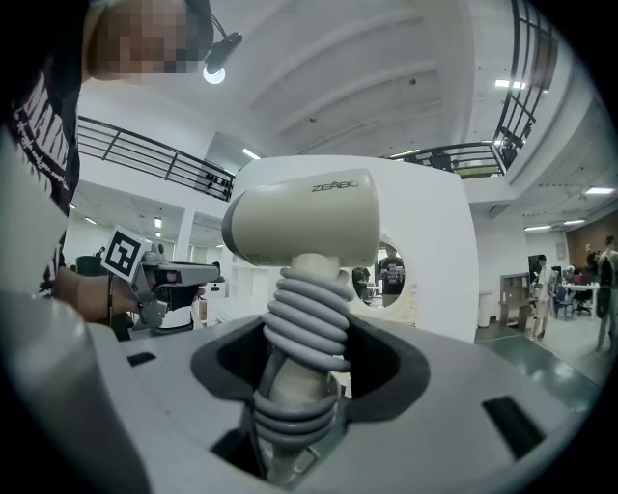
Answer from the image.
Which of pixel 267,121 or the handle @ 301,371 is the shorter distance from the camera?
Answer: handle @ 301,371
Of pixel 309,182 and pixel 213,286, which sits deeper in the scene?
Answer: pixel 213,286
Tell me how far into the scene pixel 431,287 sits, measured from the camera. Measure in cm. A rough figure will do.
Answer: 86
